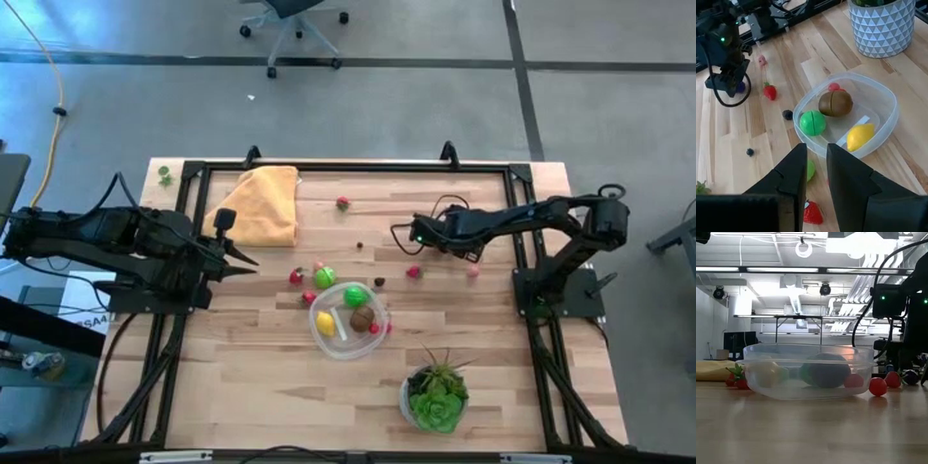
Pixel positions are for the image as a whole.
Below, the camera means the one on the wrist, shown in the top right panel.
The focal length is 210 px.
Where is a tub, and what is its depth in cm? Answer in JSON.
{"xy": [887, 102], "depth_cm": 40.7}
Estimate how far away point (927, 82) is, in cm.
40.2
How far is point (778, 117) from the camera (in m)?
0.478
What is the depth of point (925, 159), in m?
0.325
